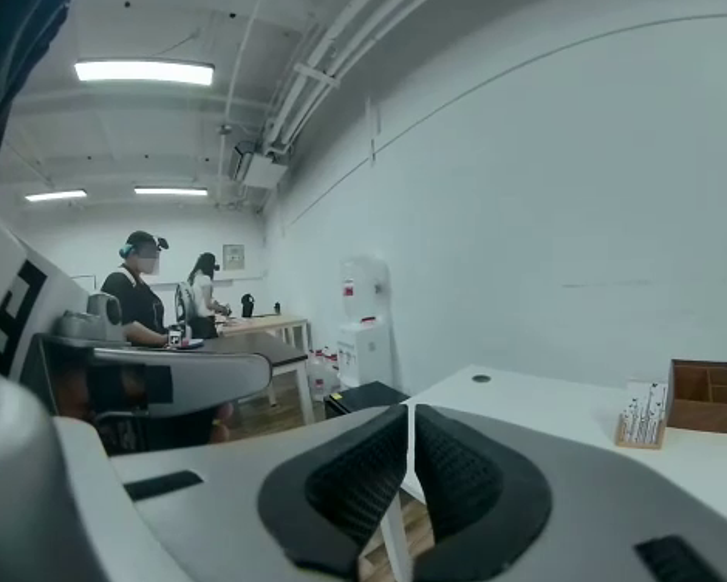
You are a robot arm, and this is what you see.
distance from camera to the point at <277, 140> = 2.5 m
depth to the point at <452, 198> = 1.1 m
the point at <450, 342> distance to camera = 1.2 m
